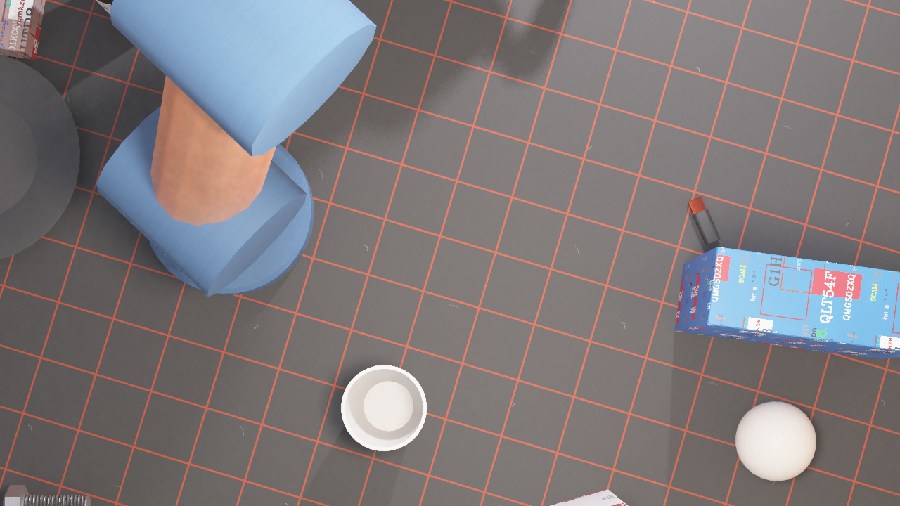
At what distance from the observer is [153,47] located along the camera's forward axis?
99.4 cm

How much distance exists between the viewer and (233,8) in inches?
38.06

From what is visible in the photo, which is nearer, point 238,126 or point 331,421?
point 238,126

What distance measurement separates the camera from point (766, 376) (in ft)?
4.740

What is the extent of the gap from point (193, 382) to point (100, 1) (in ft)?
1.098

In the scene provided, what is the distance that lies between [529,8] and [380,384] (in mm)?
354

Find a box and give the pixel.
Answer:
(791, 303)

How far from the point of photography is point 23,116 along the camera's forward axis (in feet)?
4.797

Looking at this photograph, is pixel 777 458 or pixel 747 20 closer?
pixel 777 458

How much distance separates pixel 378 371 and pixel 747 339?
12.19 inches

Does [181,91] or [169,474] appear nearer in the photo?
[181,91]

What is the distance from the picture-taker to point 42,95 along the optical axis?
1455mm

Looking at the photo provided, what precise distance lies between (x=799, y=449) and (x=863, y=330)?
0.167 m

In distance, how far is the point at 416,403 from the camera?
1413 millimetres

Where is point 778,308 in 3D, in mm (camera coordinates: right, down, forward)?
(245, 41, 1250)

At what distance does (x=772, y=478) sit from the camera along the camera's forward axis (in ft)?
4.572

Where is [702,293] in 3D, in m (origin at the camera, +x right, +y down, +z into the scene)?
(0.196, 0.031, 1.303)

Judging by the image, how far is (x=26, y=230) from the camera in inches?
56.97

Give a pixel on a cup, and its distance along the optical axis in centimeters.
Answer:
[384,407], 144.2 centimeters
